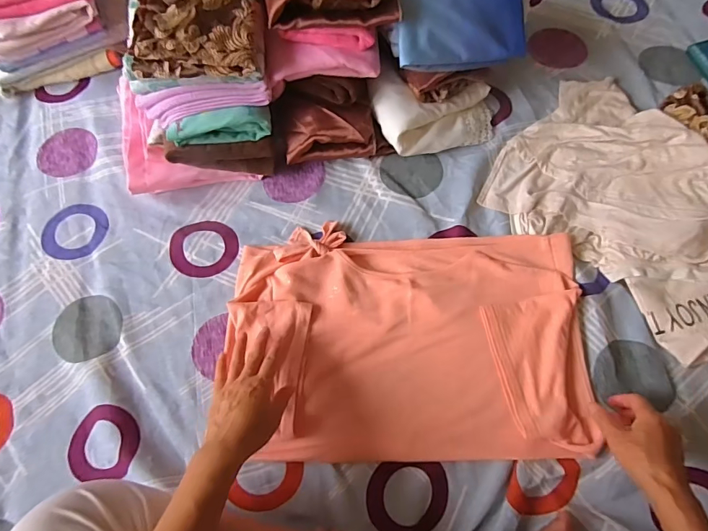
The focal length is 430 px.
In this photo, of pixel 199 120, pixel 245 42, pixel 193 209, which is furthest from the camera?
pixel 193 209

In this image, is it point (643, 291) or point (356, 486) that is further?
point (643, 291)

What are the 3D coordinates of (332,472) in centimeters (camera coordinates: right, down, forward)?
(-2.5, 23.9, 49.6)

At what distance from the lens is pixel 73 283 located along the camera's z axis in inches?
23.39

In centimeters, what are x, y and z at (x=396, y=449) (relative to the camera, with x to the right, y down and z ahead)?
(4.9, 21.4, 49.9)

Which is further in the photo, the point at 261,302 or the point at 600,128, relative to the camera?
the point at 600,128

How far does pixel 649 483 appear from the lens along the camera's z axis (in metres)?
0.393

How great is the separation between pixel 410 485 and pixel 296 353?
0.659 feet

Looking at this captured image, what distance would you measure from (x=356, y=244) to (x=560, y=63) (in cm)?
46.1

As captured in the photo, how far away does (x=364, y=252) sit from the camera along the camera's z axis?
1.933 feet

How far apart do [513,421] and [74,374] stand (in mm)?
541

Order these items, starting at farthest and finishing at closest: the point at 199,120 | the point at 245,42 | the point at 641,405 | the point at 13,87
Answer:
1. the point at 13,87
2. the point at 199,120
3. the point at 245,42
4. the point at 641,405

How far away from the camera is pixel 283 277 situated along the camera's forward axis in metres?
0.565

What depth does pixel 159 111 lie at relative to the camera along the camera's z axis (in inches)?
21.95

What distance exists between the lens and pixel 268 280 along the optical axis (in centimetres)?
57.6

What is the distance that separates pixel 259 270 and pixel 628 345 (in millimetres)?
483

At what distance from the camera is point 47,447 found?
0.510m

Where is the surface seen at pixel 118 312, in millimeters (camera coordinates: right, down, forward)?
(-313, 63, 570)

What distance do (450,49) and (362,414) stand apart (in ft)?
1.511

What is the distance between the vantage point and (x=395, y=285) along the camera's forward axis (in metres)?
0.569

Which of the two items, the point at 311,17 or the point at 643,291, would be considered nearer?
the point at 311,17

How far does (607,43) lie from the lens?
2.330 ft

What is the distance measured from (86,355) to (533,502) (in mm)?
565
